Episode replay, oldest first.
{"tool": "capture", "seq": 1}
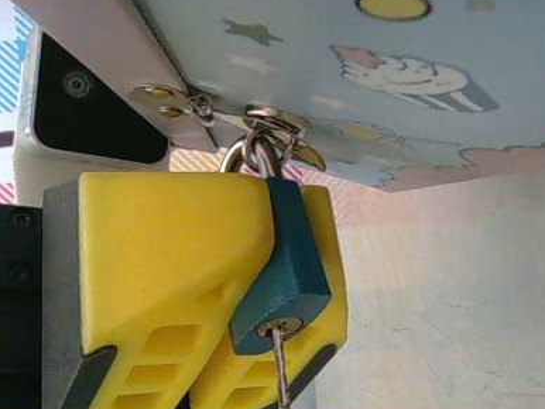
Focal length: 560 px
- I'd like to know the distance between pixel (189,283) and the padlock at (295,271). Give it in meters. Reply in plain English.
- roughly 0.02 m
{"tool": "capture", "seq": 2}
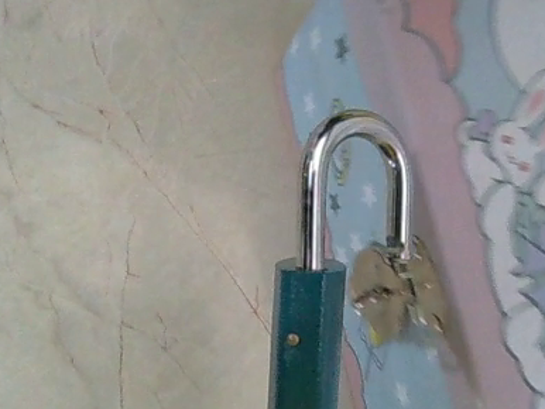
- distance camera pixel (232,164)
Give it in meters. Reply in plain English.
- Its depth is about 0.18 m.
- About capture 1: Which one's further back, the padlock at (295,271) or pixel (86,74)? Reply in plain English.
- It would be pixel (86,74).
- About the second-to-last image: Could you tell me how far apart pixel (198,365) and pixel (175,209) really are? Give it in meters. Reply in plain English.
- It's about 0.03 m.
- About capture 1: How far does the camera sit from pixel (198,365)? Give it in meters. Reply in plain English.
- Looks like 0.11 m.
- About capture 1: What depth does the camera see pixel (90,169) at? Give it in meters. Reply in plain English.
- That's 0.17 m.
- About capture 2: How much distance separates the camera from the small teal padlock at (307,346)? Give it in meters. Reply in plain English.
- It's roughly 0.08 m from the lens.
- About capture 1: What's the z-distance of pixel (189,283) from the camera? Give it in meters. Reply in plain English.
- Pixel (189,283) sits about 0.09 m away.
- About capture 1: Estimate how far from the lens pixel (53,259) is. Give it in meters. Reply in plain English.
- Around 0.12 m.
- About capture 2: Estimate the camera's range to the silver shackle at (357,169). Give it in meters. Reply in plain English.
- Looks like 0.15 m.
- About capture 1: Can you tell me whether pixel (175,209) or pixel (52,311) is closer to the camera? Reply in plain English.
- pixel (175,209)
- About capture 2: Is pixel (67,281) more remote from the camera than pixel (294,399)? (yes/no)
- Yes.
